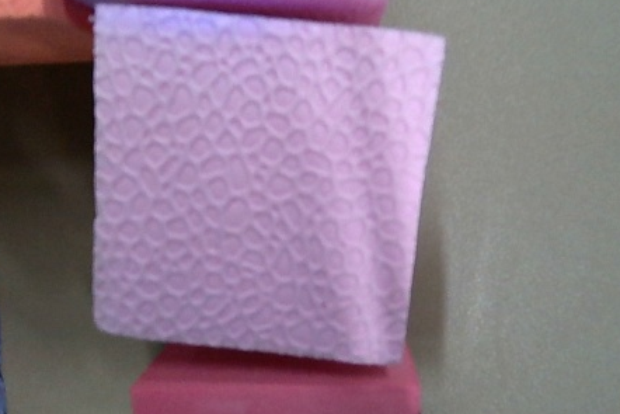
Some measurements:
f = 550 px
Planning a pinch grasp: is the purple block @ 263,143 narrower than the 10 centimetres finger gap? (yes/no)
yes
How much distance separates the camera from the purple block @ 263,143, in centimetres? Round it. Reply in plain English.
The distance between the lens and the purple block @ 263,143 is 9 centimetres.
